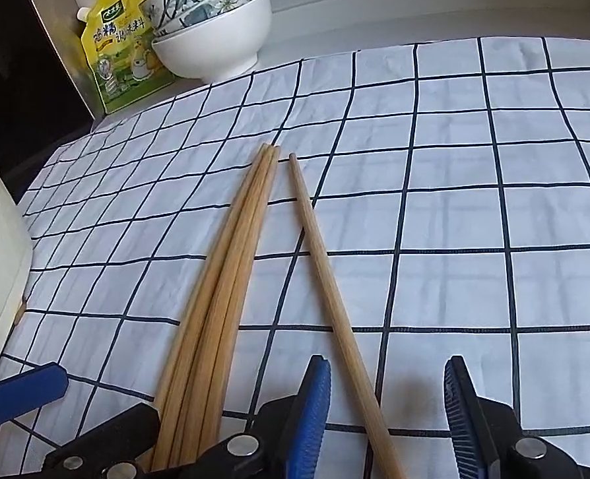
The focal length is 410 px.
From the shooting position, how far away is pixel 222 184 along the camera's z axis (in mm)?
258

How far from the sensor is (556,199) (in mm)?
156

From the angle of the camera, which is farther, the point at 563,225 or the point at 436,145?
the point at 436,145

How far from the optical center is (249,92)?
32.7 cm

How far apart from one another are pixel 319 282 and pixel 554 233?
10.3 cm

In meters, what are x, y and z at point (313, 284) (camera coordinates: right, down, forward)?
(0.008, 0.019, 0.173)

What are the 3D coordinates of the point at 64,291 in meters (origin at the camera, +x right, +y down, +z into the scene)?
(-0.164, 0.031, 0.250)

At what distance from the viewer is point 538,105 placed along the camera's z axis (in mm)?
210

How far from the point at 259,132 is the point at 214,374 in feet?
0.618

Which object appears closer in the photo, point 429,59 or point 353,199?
point 353,199

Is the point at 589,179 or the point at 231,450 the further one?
the point at 589,179

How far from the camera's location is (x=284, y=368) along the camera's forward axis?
15.0cm

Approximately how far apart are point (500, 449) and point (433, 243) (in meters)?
0.108

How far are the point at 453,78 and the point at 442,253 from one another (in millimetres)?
154

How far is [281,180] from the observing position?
23.5 centimetres

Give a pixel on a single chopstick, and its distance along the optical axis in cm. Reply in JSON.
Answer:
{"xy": [352, 357], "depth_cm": 14.1}

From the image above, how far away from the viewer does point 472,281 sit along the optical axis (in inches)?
5.72

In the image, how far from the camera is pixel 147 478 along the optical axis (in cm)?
7.2
